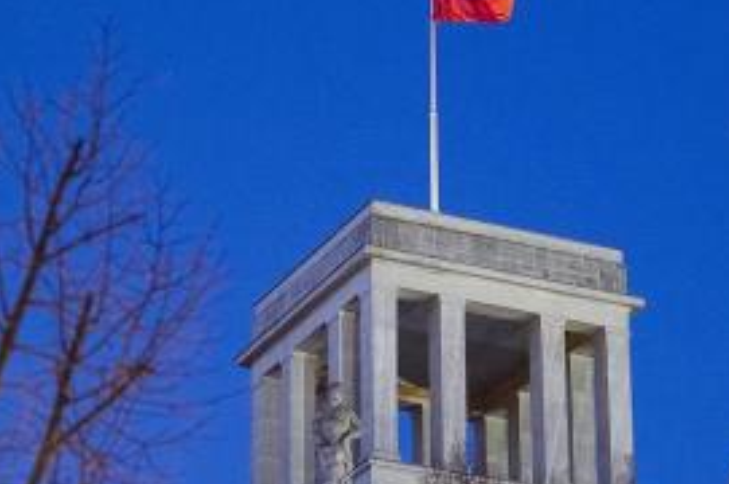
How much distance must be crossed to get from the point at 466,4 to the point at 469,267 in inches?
284

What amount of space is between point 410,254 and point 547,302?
429cm

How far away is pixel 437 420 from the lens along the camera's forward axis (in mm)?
64310

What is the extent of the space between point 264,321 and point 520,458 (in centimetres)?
795

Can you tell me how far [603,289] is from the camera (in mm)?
68877

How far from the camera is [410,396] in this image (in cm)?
7115

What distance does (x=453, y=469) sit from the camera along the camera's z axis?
51271 mm

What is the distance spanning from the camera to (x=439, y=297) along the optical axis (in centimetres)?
6596

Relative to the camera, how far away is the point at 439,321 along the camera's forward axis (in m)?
65.8

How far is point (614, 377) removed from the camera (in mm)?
68345

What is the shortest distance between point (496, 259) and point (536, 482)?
6.09 m

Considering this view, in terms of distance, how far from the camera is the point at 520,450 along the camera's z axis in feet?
236

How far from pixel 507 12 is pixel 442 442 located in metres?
12.3

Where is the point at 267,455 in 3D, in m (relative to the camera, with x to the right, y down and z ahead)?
(-2.58, 5.70, 69.89)

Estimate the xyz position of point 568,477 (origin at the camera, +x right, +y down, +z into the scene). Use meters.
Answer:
(5.23, 6.02, 66.86)

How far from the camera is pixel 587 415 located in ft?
228

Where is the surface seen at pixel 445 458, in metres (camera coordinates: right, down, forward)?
(1.95, 5.24, 63.36)

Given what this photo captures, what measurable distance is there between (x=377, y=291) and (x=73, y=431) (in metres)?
48.7
